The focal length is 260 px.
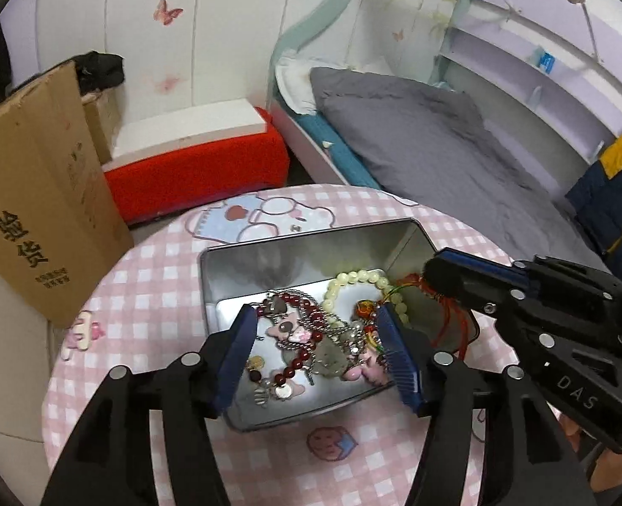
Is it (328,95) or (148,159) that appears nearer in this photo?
(148,159)

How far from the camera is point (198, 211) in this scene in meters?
0.227

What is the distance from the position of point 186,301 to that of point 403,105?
1152mm

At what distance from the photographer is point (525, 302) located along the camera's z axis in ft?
0.255

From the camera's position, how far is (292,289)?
194 mm

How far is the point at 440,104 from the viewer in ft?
3.429

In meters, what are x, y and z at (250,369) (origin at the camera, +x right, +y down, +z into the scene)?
(-0.040, 0.076, 0.156)

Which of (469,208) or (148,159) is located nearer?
(469,208)

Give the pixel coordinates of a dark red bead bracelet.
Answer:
(303, 358)

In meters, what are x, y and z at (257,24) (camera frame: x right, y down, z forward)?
(-0.242, -0.981, 0.789)

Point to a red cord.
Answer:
[462,327]

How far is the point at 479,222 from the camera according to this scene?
0.629m

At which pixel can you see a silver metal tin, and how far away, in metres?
(248,273), 0.161 metres

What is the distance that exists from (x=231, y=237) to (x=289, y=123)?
3.110 feet

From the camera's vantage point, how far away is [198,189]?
98.1 cm

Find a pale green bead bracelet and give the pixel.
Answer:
[358,277]

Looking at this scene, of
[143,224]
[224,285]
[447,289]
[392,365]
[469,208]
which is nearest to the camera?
[392,365]

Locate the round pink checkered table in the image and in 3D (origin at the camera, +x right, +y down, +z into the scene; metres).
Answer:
(155, 277), at (-0.124, 0.021, 0.182)

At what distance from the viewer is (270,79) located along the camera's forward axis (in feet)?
3.438

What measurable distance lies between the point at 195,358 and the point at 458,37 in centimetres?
199.4

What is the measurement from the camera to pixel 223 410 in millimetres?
66

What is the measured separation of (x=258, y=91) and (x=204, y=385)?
1332 mm
